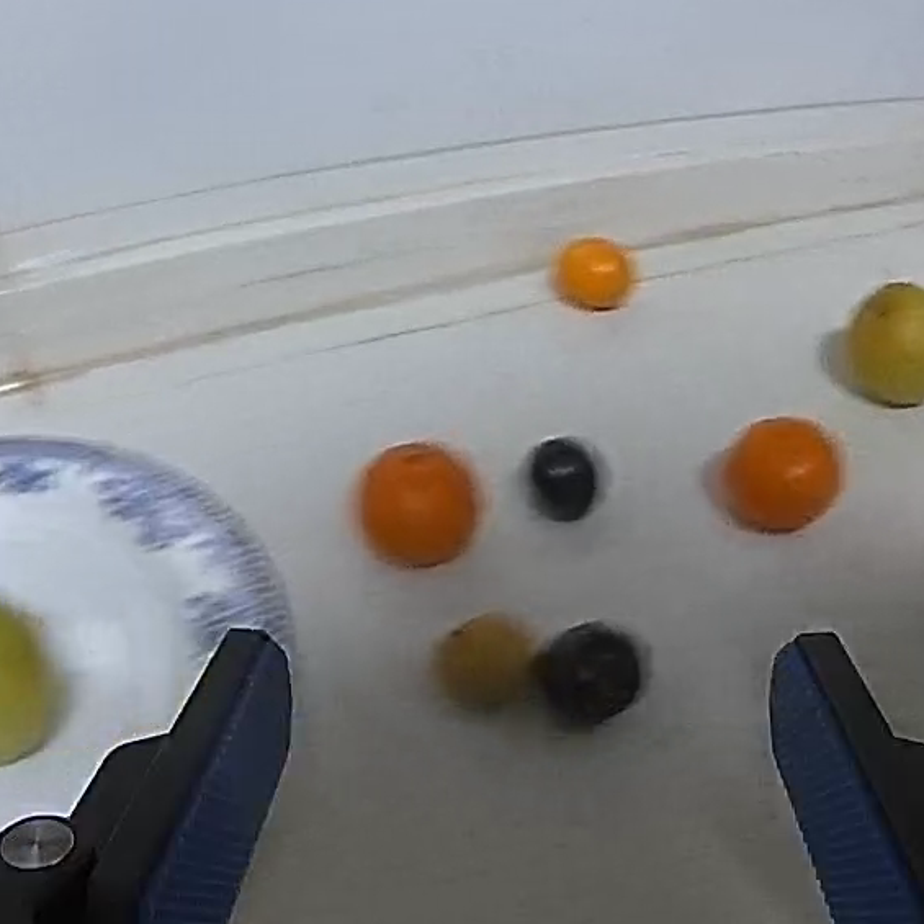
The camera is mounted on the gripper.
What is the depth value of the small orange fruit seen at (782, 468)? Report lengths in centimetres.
Estimated at 32.3 cm.
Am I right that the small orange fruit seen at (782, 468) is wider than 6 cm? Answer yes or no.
no
